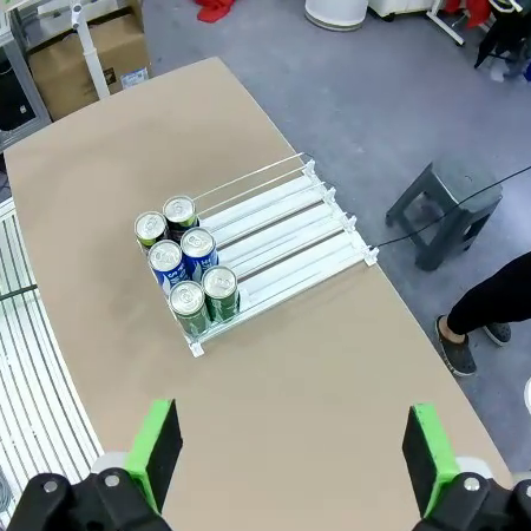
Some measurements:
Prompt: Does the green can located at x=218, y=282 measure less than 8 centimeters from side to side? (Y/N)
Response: Y.

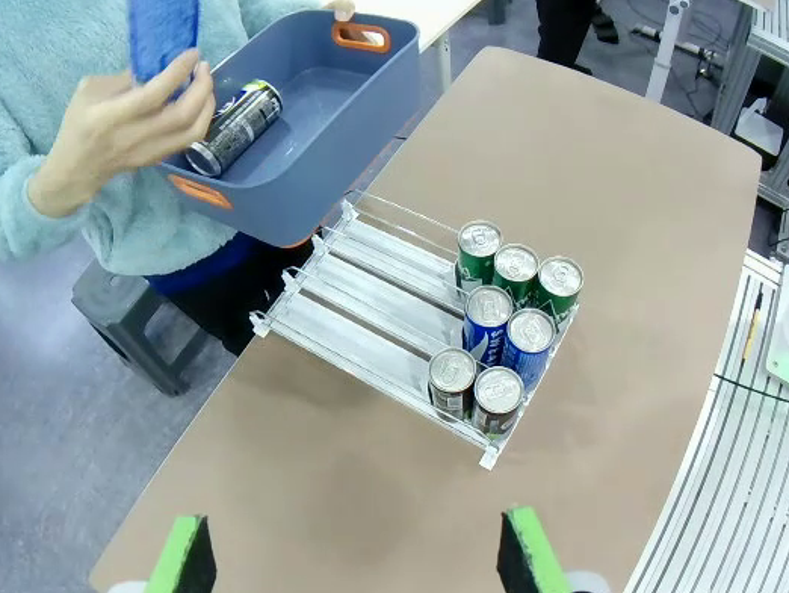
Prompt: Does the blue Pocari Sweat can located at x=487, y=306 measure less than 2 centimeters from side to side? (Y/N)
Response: N.

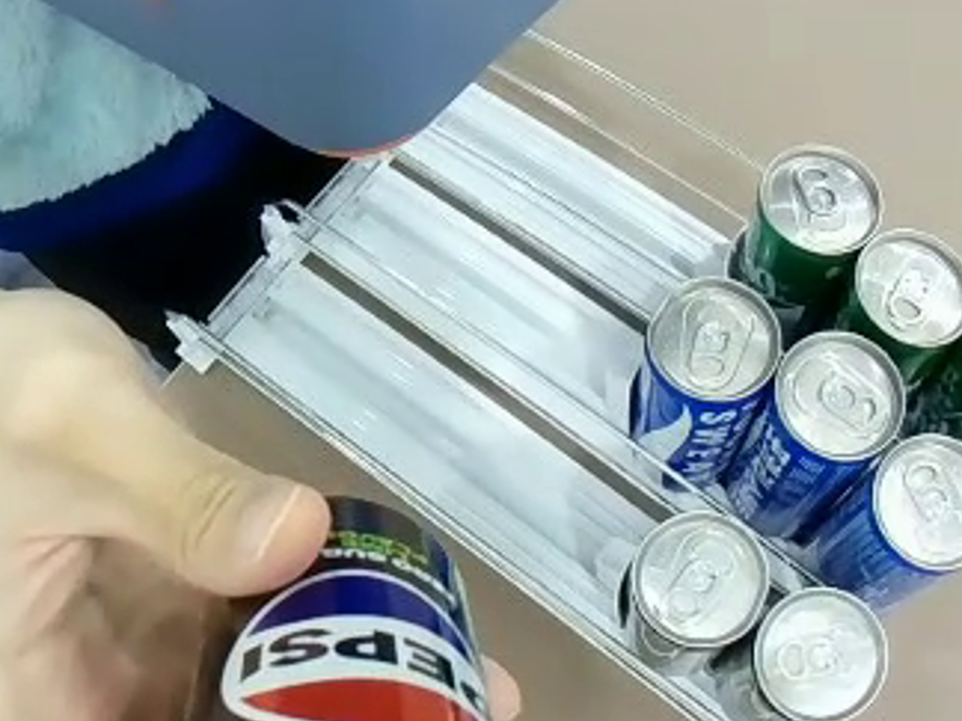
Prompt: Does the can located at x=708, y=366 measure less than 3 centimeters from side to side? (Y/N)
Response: N.

